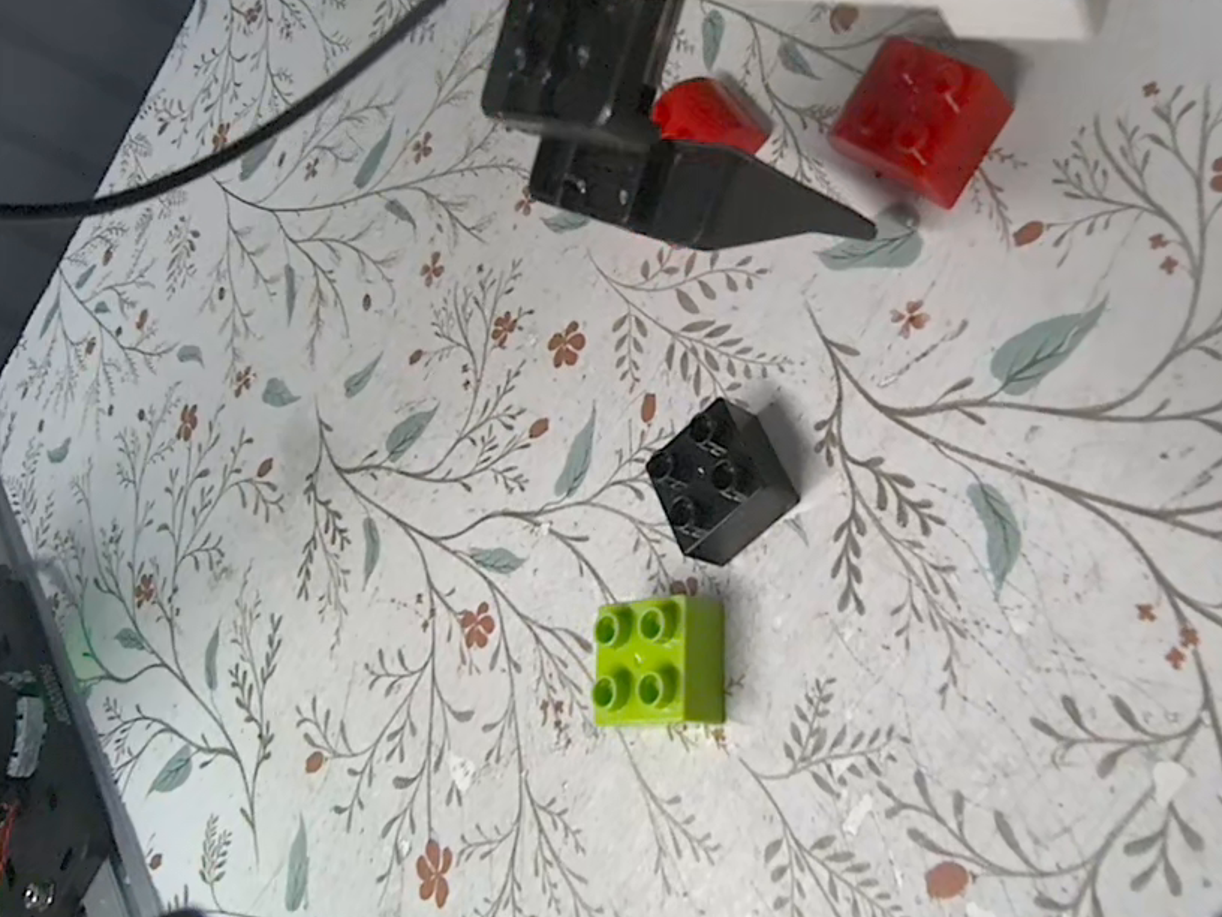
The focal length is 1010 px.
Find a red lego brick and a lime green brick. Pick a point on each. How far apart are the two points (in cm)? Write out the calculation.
Red lego brick: at (924, 114), depth ≈ 27.9 cm
Lime green brick: at (655, 684), depth ≈ 27.5 cm
Gap in the image plane ≈ 16.4 cm
Depth gap = 27.9 - 27.5 = 0.4 cm
Total distance = √(gap in the image plane² + depth gap²) = √(16.4² + 0.4²) = 16.4 cm
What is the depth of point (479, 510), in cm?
36.4
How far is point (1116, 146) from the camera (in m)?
0.264
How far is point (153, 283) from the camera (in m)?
0.567
